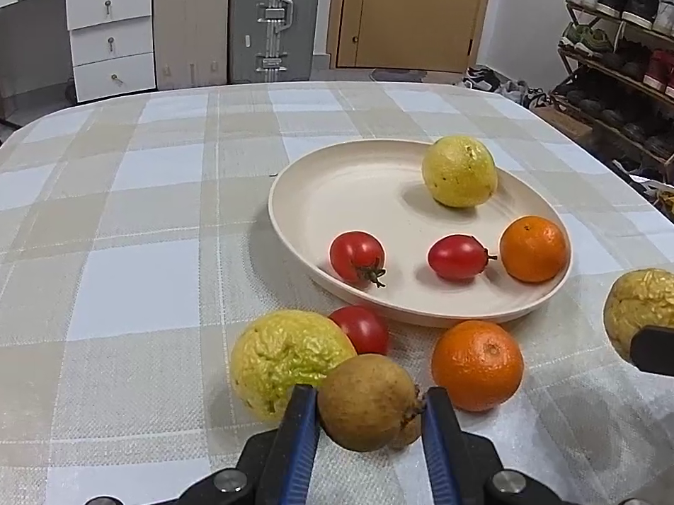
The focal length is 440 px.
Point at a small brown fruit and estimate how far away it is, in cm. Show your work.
Position in the image: (365, 400)
Edges: (365, 354), (375, 450)
Size in the image = sqrt((375 - 365)^2 + (450 - 354)^2) = 97 px
True size: about 2.6 cm
Depth = focal length * true size / size in the image = 440 * 2.6 / 97 = 11.8 cm
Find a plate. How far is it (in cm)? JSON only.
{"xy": [302, 195], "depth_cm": 33.9}
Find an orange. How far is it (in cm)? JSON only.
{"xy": [478, 365], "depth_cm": 20.4}
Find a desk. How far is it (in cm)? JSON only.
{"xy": [26, 294], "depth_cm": 23.6}
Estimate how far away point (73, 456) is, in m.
0.167
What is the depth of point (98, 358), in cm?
21.2
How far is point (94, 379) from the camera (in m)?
0.203
